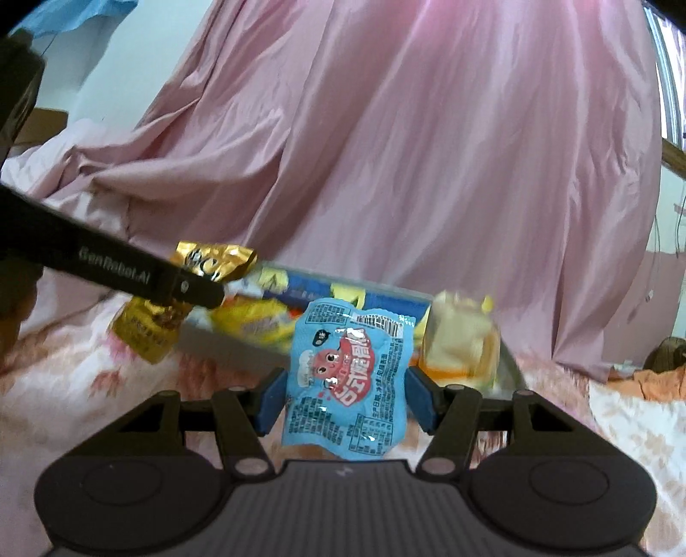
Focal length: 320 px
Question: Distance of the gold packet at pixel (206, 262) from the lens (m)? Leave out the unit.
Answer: 0.197

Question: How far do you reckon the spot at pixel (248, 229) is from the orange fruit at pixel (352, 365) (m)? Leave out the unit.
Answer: No orange fruit in this image.

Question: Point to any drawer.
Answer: No drawer in view.

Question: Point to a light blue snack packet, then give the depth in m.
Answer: (350, 381), 0.130 m

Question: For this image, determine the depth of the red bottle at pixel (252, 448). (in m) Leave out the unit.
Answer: Not in the image.

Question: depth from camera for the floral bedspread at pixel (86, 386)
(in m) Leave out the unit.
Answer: 0.245

